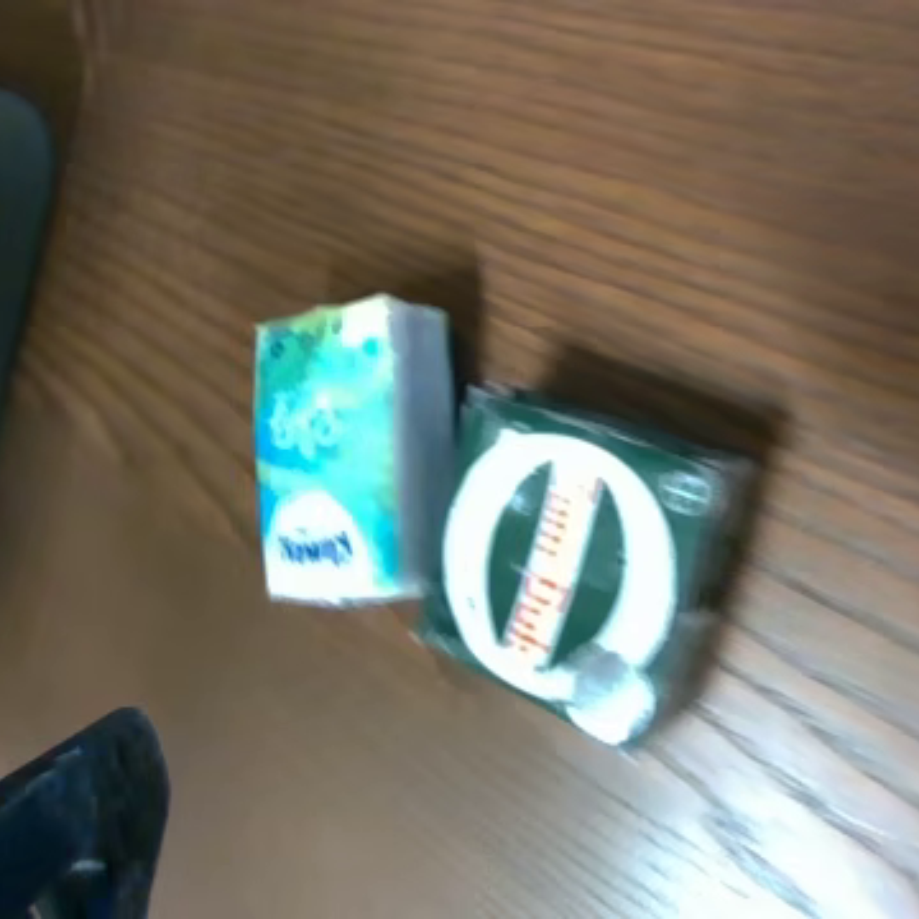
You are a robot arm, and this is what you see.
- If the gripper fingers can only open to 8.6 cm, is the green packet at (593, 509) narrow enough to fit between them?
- yes
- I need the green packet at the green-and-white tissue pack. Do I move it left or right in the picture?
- left
